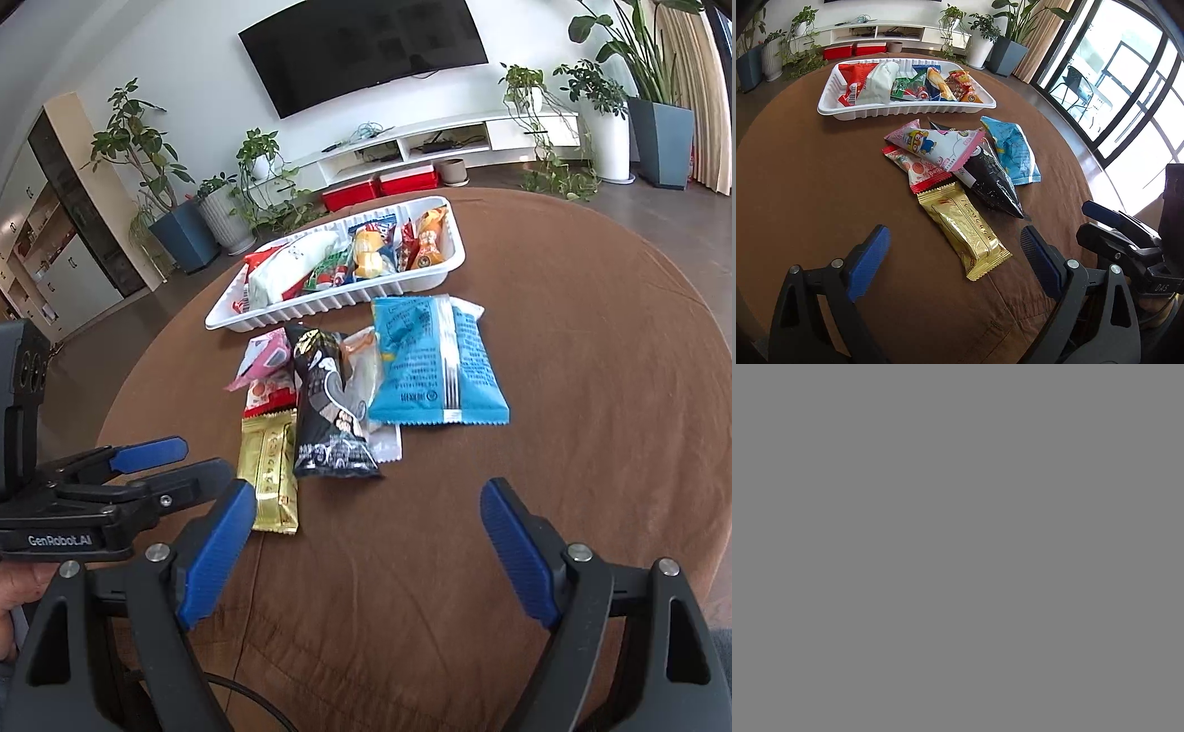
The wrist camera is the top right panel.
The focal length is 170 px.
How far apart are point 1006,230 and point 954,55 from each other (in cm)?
255.4

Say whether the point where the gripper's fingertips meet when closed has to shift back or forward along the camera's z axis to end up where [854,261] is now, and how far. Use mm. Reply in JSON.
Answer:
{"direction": "back", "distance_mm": 65}

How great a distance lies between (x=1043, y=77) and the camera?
93.57 inches

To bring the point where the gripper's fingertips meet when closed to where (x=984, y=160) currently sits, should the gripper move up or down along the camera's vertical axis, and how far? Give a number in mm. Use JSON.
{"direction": "up", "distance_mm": 53}

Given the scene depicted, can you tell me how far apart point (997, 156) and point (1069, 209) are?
0.16 metres

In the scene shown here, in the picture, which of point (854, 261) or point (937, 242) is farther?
point (937, 242)

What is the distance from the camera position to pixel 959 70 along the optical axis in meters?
0.34

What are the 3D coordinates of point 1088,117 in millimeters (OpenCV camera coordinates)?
(2056, -940, 1941)

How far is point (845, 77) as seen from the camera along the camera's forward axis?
218 millimetres

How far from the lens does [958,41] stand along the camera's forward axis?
68.31 inches

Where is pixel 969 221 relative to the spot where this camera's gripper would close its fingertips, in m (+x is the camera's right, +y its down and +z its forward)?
(0.015, 0.006, 0.031)

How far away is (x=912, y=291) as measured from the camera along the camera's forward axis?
4.79 inches

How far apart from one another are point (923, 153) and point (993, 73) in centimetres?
262.3

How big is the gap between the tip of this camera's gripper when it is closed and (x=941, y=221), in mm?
30

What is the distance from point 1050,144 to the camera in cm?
33.8

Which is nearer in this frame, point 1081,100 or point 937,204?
point 937,204

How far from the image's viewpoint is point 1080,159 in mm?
1592

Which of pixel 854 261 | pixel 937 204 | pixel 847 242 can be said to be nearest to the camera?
pixel 854 261

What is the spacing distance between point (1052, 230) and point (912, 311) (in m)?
0.20

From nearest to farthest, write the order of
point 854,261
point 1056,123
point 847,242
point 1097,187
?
point 854,261 < point 847,242 < point 1097,187 < point 1056,123

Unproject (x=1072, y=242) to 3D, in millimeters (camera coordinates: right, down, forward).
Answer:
(178, 96, 203)

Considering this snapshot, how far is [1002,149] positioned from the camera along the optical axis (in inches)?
8.87

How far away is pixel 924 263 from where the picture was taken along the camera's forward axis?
0.459 feet

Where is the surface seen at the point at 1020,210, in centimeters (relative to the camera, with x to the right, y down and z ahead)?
(6.6, 3.2, 16.2)

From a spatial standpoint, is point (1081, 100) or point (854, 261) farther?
point (1081, 100)

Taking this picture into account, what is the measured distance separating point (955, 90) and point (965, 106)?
0.211ft

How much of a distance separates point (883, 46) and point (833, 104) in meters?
2.11
